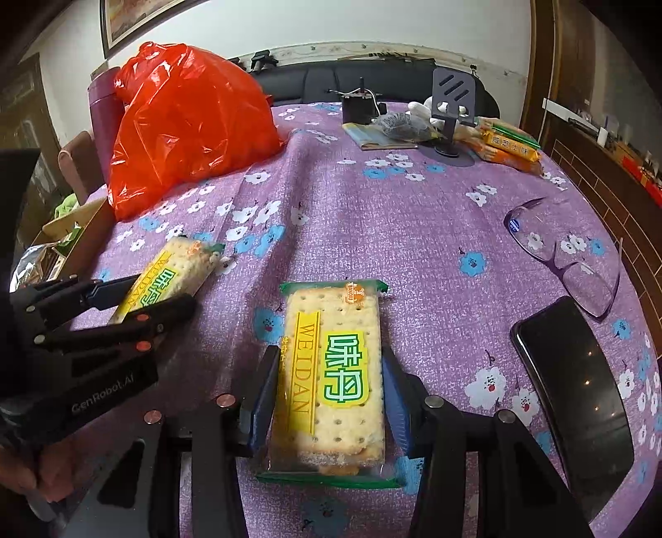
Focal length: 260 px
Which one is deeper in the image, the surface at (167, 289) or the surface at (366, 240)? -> the surface at (366, 240)
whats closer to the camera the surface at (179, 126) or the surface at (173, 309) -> the surface at (173, 309)
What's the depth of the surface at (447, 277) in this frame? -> 15.9cm
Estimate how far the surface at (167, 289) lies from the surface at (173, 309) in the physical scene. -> 2.0cm
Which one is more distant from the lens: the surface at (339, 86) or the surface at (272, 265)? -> the surface at (339, 86)
